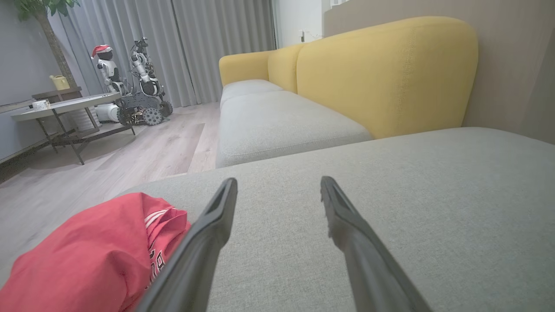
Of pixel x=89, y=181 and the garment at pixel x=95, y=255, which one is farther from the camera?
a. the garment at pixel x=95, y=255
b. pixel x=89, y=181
b. pixel x=89, y=181
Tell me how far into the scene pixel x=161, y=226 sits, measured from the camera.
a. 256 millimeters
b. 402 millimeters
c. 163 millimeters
a. 256 millimeters
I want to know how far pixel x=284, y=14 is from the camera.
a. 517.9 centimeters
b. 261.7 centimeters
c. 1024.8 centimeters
b. 261.7 centimeters
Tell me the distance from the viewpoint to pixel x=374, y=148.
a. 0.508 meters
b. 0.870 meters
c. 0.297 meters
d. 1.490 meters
a. 0.508 meters
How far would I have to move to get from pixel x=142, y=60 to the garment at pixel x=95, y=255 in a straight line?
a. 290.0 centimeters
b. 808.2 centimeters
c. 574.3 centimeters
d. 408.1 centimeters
a. 290.0 centimeters
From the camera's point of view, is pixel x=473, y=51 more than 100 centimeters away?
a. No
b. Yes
a. No
